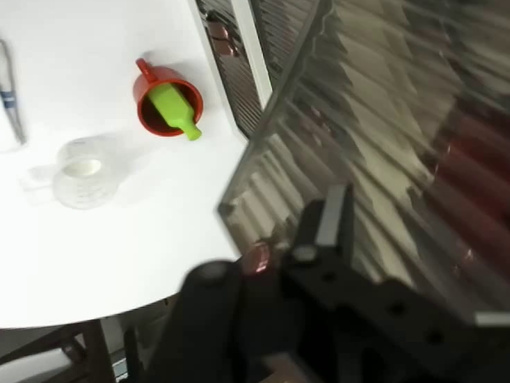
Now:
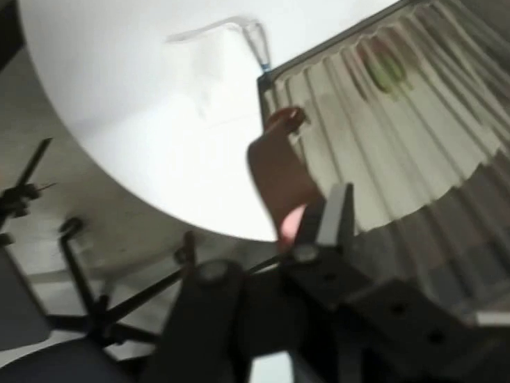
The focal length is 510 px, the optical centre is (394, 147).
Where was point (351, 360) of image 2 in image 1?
on the gripper
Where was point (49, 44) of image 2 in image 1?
out of view
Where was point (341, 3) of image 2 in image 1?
[120, 34]
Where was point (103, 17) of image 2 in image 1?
out of view
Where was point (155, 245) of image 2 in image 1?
out of view
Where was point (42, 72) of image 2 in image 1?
out of view
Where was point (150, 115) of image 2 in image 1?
out of view
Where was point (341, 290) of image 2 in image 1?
on the gripper
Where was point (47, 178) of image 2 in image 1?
out of view
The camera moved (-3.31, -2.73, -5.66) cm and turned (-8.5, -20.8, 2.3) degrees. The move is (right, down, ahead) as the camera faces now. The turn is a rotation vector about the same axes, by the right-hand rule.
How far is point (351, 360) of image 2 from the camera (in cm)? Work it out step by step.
In image 1: it moves with the camera, so can't triangulate
Depth by eye ≈ 9.7 cm
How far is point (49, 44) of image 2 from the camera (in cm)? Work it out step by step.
In image 1: out of view, so can't triangulate
Depth by eye ≈ 78.9 cm
